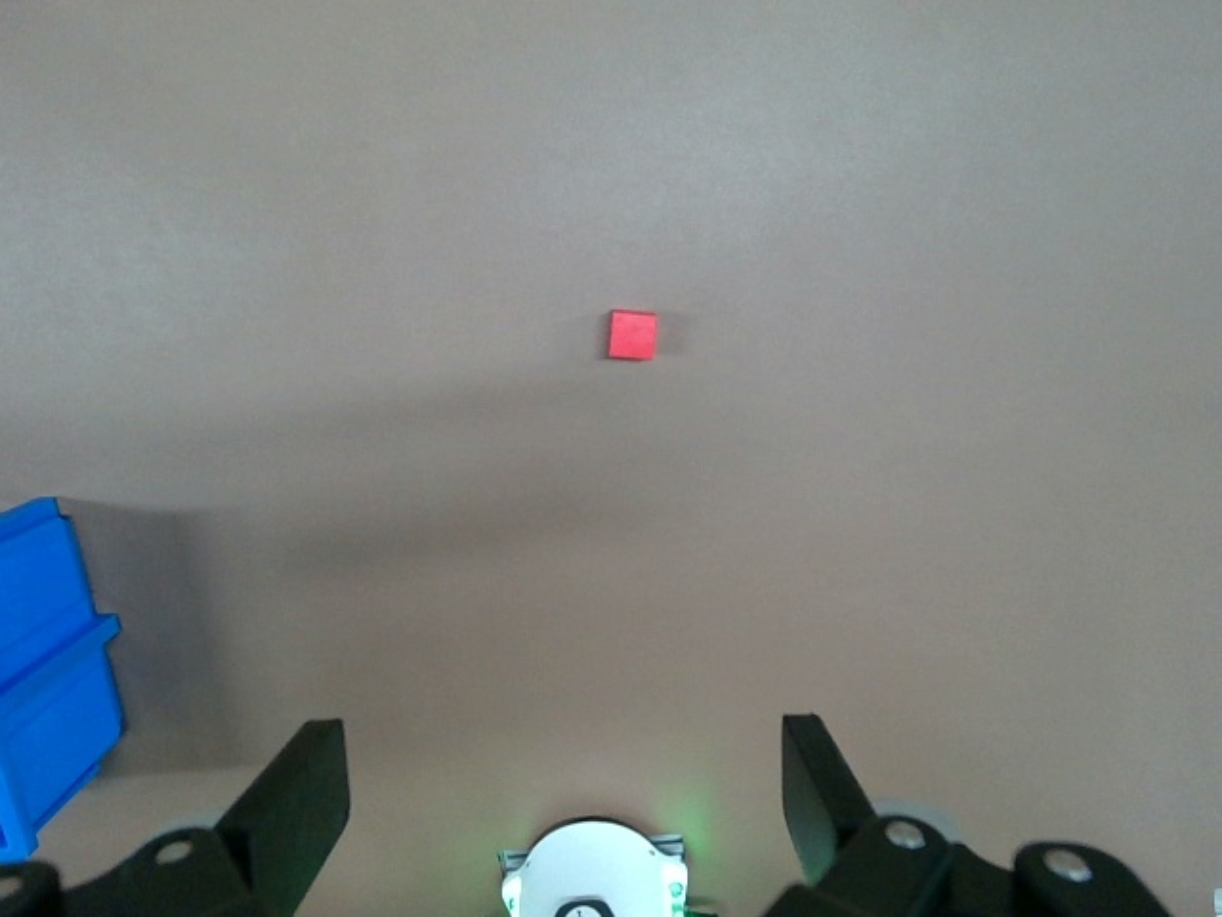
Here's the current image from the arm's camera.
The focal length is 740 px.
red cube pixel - (631, 335)
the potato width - Not found.
